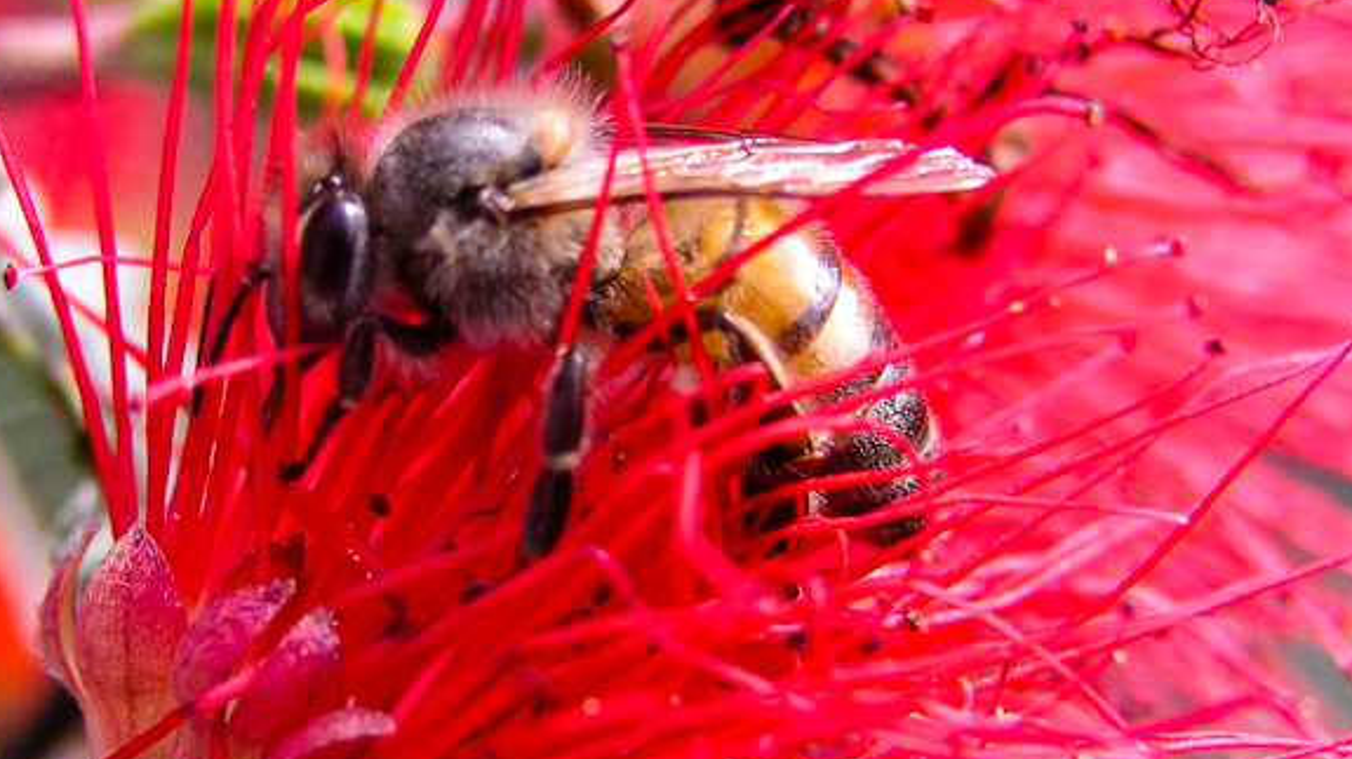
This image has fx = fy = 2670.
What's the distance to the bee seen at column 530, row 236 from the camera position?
0.049 metres
